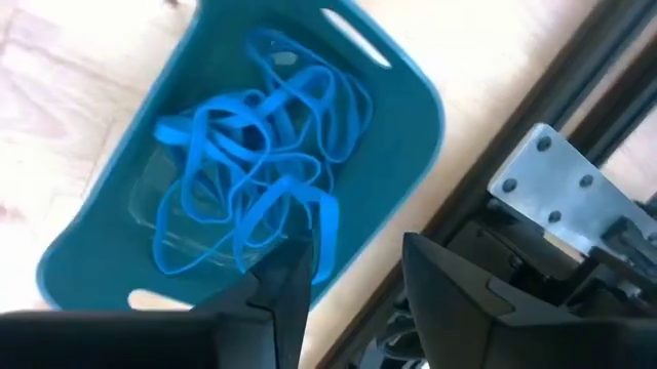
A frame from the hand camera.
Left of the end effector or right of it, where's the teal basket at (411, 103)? right
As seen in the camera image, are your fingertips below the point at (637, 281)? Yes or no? No
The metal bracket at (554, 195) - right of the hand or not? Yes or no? Yes
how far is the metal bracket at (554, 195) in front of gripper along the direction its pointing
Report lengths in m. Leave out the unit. 0.105
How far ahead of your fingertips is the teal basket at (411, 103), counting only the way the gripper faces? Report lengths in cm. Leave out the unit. 4.6
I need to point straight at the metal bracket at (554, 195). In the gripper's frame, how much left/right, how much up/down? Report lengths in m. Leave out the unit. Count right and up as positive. 0.137, -0.026
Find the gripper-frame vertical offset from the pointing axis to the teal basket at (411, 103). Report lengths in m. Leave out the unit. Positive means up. 0.040
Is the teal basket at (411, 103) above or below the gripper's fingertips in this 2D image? Above
